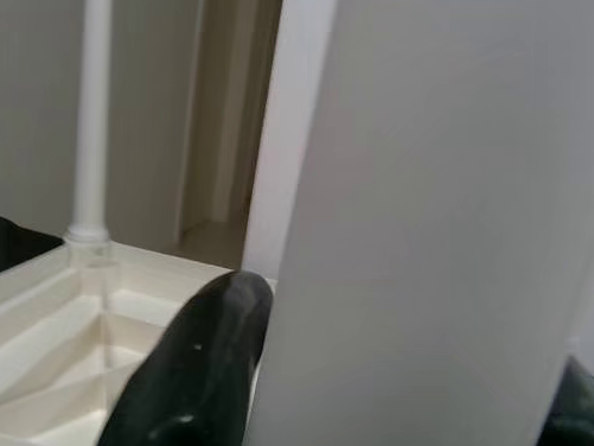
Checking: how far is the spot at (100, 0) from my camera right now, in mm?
487 millimetres
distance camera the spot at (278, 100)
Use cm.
53.4 centimetres
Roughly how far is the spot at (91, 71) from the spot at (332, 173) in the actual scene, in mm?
530 millimetres
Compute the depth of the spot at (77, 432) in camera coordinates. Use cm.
30.9 centimetres
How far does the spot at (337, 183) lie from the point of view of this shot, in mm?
56 millimetres
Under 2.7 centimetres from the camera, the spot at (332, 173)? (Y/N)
N
